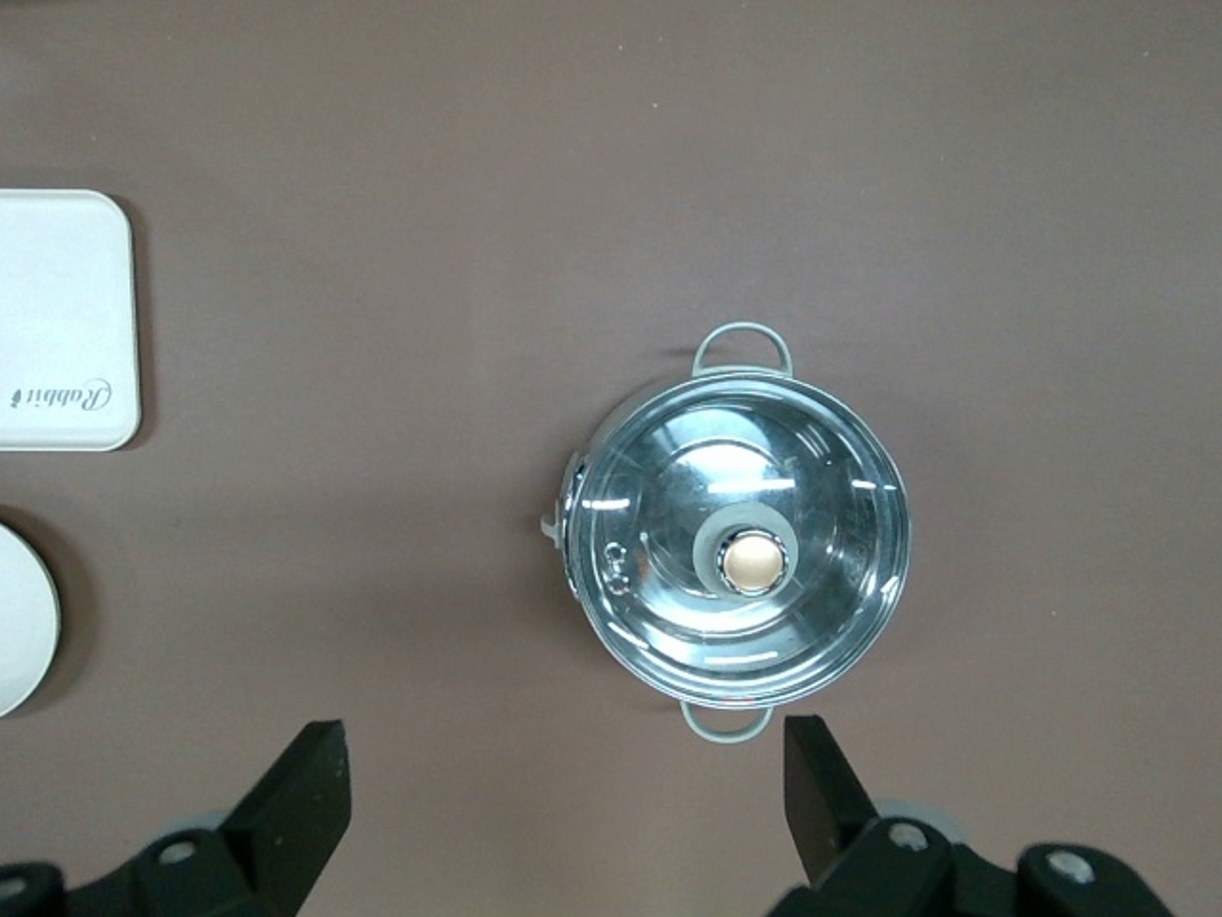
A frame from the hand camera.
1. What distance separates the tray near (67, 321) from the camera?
About 62.9 cm.
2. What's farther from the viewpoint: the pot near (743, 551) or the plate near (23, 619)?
The plate.
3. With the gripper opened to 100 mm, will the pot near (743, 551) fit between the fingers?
No.
